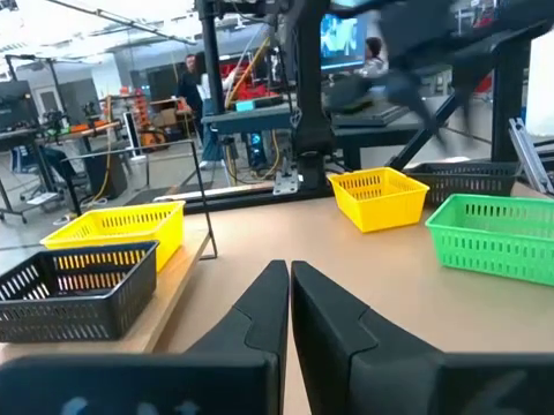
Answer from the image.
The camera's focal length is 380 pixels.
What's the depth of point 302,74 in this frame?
67.4 cm
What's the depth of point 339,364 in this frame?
6.2 cm
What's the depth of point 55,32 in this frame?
382.1 cm
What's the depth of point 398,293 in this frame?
49.0 cm
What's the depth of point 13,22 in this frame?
370.9 cm
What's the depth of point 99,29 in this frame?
388.4 cm
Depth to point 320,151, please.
78.2 cm
